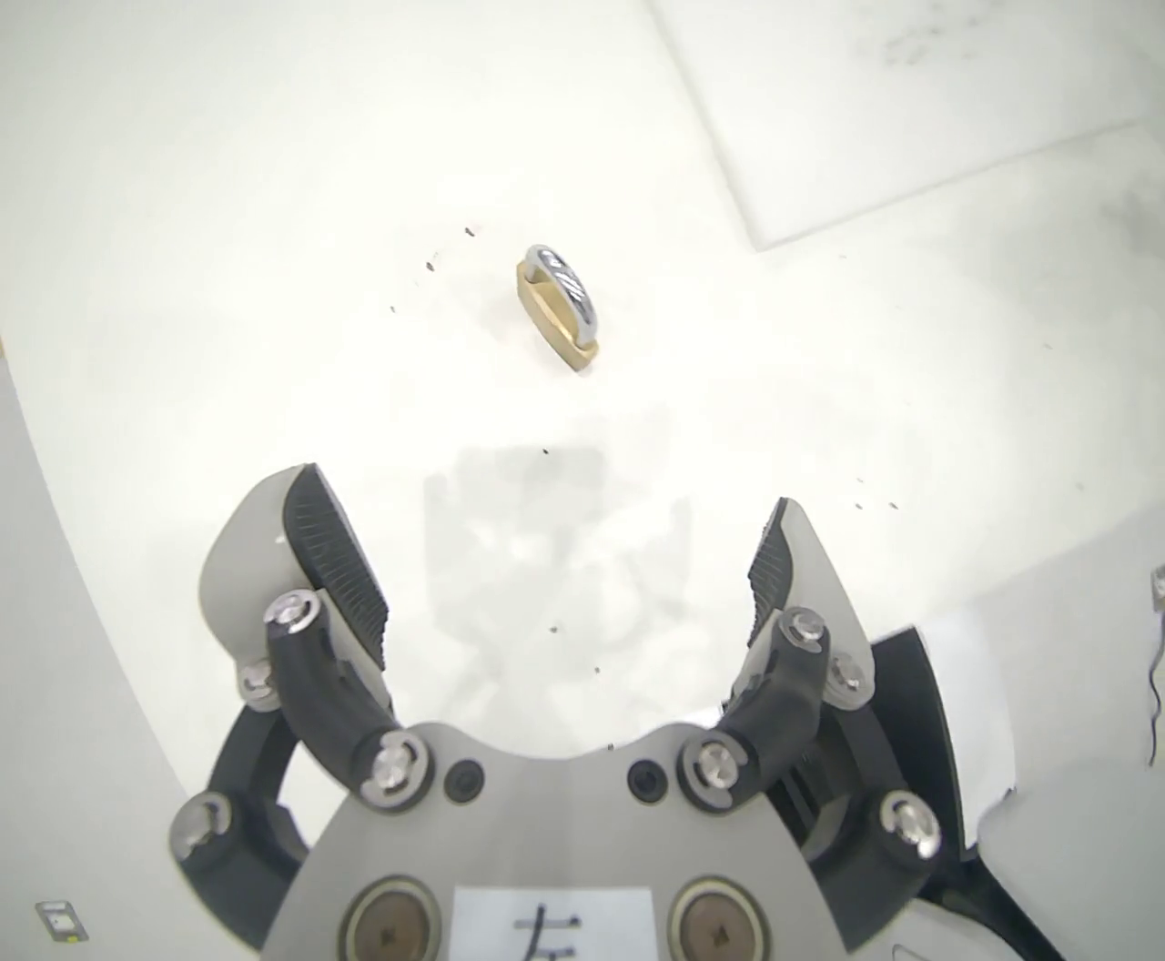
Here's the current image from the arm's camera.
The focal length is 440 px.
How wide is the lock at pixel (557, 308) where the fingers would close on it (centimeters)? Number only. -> 2.5
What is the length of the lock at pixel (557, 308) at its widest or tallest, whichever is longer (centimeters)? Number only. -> 5.0
